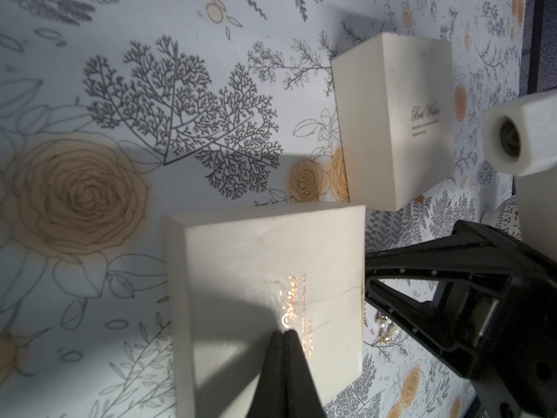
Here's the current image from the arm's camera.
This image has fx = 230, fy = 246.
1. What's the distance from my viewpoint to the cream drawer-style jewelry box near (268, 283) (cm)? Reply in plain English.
From where the picture was taken, the cream drawer-style jewelry box near (268, 283) is about 8.9cm away.
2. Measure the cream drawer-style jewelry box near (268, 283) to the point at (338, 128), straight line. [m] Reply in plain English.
In the real scene, the cream drawer-style jewelry box near (268, 283) and the point at (338, 128) are separated by 0.113m, point to point.
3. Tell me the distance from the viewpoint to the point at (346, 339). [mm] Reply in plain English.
Relative to the camera, the point at (346, 339) sits at a depth of 121mm.
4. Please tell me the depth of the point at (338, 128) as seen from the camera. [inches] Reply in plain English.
The depth of the point at (338, 128) is 6.2in.
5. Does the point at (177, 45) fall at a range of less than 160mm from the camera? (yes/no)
yes
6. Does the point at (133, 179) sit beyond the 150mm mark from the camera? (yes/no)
no
